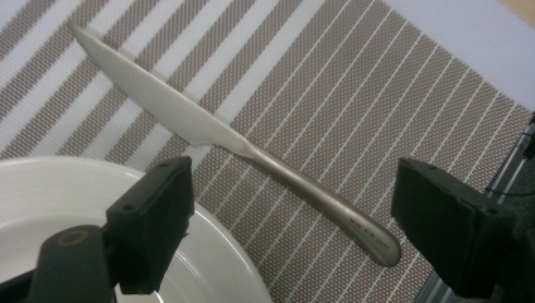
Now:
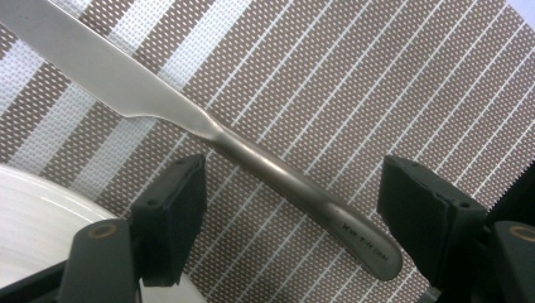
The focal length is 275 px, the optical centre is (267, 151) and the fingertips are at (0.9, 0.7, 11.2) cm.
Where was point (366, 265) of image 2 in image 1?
[373, 256]
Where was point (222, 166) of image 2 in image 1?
[257, 177]
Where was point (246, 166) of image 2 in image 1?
[275, 176]
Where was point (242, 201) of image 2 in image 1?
[273, 203]
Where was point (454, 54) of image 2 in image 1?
[424, 87]
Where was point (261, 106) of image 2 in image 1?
[284, 134]
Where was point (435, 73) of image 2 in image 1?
[412, 101]
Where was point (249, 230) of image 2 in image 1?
[278, 226]
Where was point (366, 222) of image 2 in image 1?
[368, 218]
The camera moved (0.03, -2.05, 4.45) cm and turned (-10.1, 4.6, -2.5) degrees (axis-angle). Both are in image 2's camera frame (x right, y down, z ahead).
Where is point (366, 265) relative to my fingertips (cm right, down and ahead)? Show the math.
In image 1: (373, 256)
Lens distortion: small
With the camera's turn undone = (373, 256) rotated by (10.1, -4.6, 2.5) degrees = (341, 205)
Parallax in y = 205 − 265 = -60 px
Pixels from centre = 205 − 151 = 54 px
Depth = (focal length × move down − pixels from centre × move ahead) / parallax = (275 × (-2.05) − 54 × 4.45) / (-60) = (-563.75 − 240.3) / (-60) = -804.05 / (-60) = 13.4 cm
Right of the camera = (x − centre x) × depth / focal length = (366 − 267) × 13.4 / 275 = 4.8 cm
Down from the camera = (y − centre y) × depth / focal length = (265 − 151) × 13.4 / 275 = 5.6 cm
From the fingertips = (right, down, depth) − fingertips = (4.8, 5.6, 13.4) − (0.9, 0.7, 11.2) = (3.9, 4.9, 2.2) cm
Would closing now pinch that exact spot? no
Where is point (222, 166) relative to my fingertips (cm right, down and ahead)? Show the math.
In image 1: (257, 177)
Lens distortion: small
With the camera's turn undone = (257, 177) rotated by (10.1, -4.6, 2.5) degrees = (235, 127)
Parallax in y = 127 − 166 = -39 px
Pixels from centre = 127 − 151 = -24 px
Depth = (focal length × move down − pixels from centre × move ahead) / parallax = (275 × (-2.05) − (-24) × 4.45) / (-39) = (-563.75 − (-106.8)) / (-39) = -456.95 / (-39) = 11.7 cm
Right of the camera = (x − centre x) × depth / focal length = (222 − 267) × 11.7 / 275 = -1.9 cm
Down from the camera = (y − centre y) × depth / focal length = (166 − 151) × 11.7 / 275 = 0.6 cm
From the fingertips = (right, down, depth) − fingertips = (-1.9, 0.6, 11.7) − (0.9, 0.7, 11.2) = (-2.8, -0.1, 0.5) cm
Would closing now pinch that exact spot? maybe
